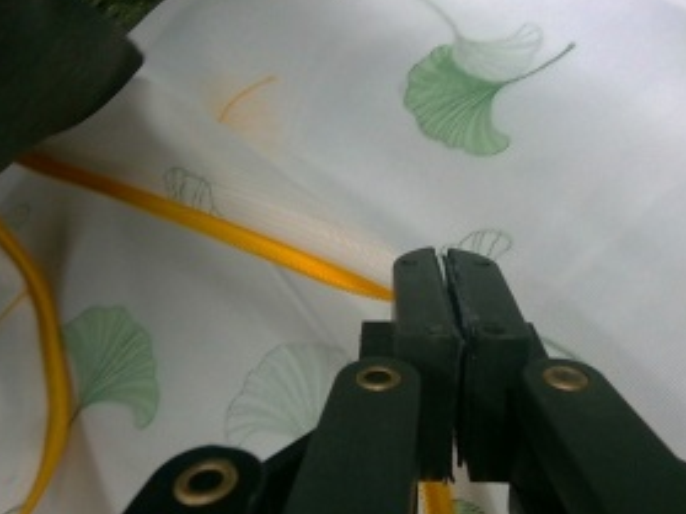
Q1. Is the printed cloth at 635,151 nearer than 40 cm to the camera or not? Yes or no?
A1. Yes

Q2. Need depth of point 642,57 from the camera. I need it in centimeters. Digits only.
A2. 17.2

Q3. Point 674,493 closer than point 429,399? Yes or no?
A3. Yes

